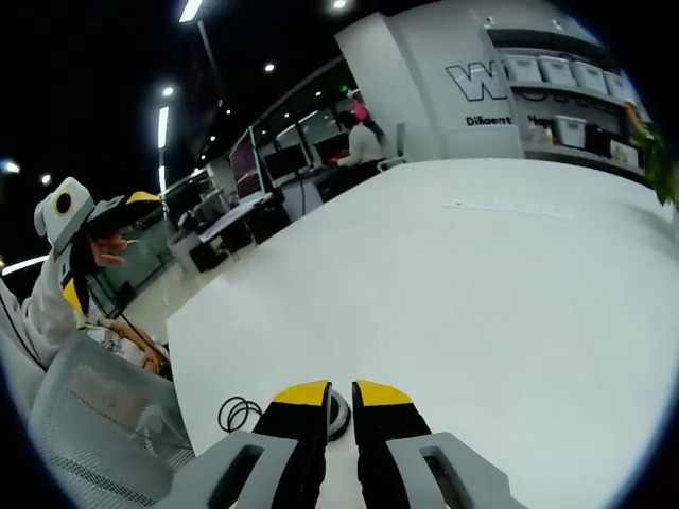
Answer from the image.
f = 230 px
1. At what distance from the camera does the surface at (314, 157) appear?
approx. 389.1cm
2. What's the 3D distance the surface at (283, 140) to the wheel at (337, 411)?
approx. 480.5cm
3. Which has the lower depth value, the surface at (348, 375) or the wheel at (337, 411)?
the wheel at (337, 411)
4. The surface at (283, 140) — depth?
approx. 391.0cm
